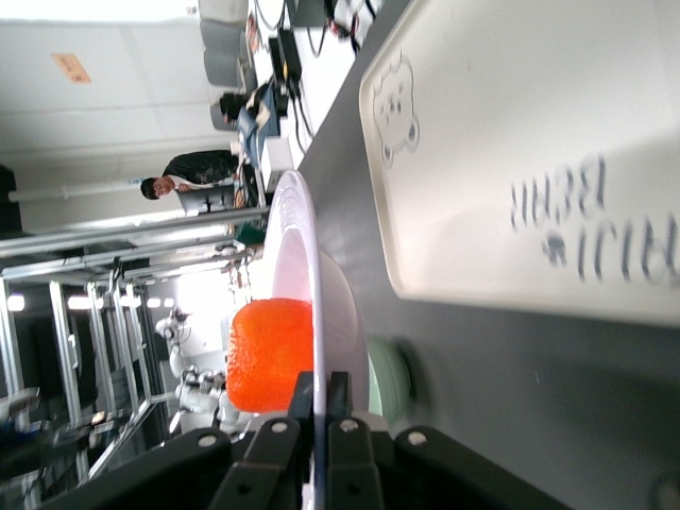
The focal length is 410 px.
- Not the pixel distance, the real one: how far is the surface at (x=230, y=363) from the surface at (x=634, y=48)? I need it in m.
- Around 0.253 meters.
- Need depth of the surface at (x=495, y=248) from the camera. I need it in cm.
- Around 31.9 centimeters.
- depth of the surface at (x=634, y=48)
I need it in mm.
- Around 194 millimeters.
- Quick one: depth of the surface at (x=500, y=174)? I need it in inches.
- Around 11.8 inches.
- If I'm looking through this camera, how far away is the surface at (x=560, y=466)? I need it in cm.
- Around 29.4 centimeters.
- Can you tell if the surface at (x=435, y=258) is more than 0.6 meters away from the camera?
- No.
